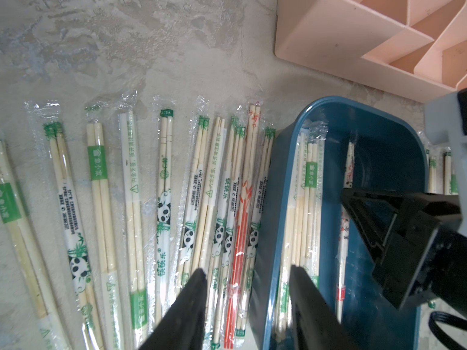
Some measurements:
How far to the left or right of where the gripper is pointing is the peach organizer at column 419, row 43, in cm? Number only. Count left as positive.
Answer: -18.6
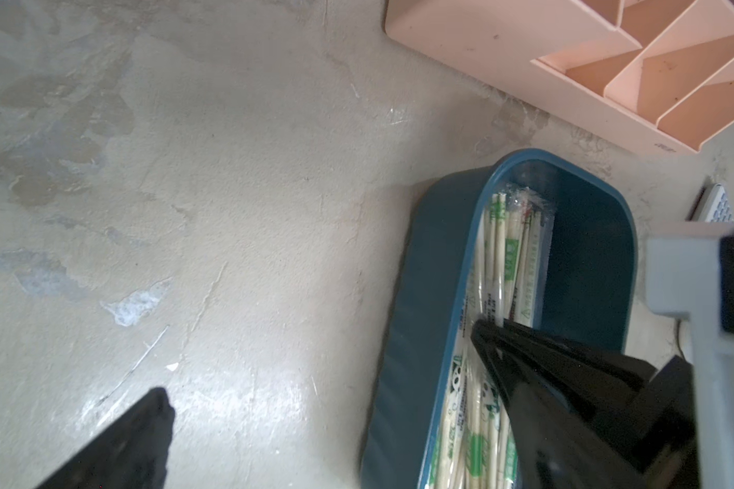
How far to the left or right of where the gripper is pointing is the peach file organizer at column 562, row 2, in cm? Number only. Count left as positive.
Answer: -9.6
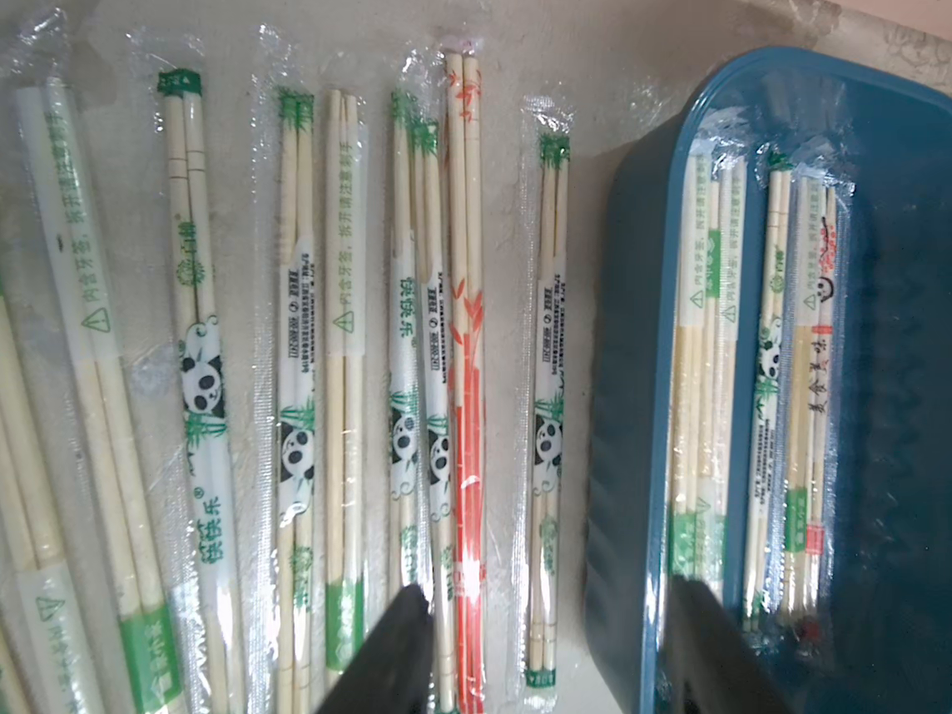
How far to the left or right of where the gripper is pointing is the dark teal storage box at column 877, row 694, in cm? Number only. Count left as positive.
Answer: -13.6
